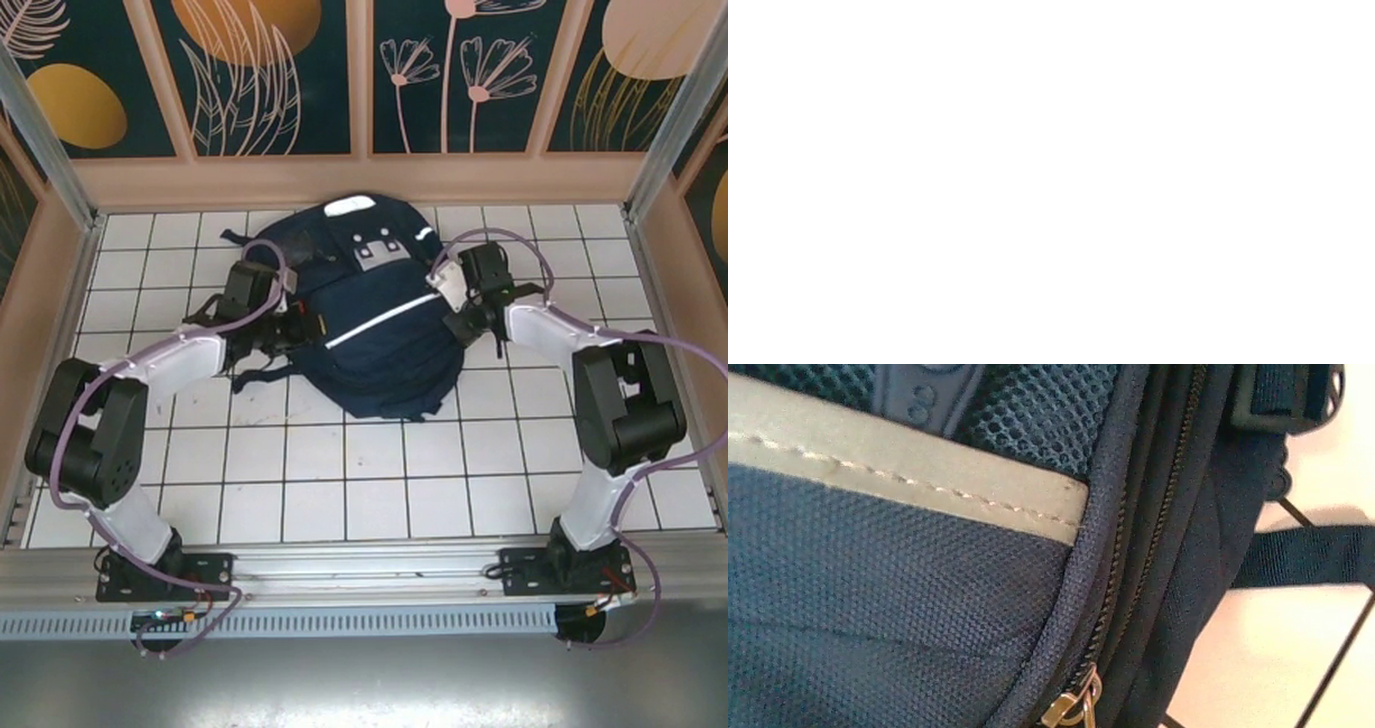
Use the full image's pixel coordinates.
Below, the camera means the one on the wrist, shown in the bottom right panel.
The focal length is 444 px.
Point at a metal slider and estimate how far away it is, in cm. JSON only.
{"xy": [1070, 703], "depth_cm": 8.5}
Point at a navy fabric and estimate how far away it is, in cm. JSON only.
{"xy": [886, 584], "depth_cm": 6.3}
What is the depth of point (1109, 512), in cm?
7.4
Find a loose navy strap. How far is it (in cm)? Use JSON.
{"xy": [1334, 555], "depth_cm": 17.5}
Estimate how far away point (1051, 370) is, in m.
0.069
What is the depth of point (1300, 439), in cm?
18.3
